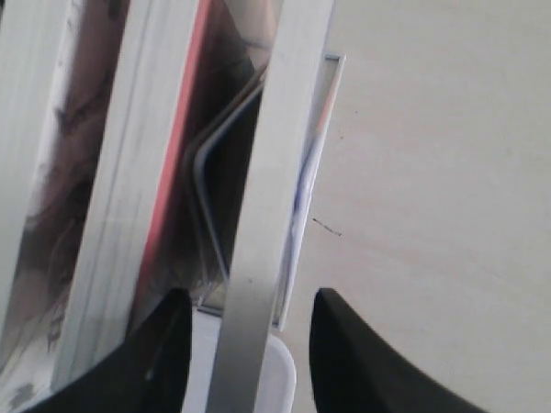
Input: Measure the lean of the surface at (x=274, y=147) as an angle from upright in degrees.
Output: 89
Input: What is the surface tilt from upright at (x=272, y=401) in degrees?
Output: 85
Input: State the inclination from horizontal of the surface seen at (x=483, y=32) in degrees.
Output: 0
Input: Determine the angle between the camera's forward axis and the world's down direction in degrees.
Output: 7
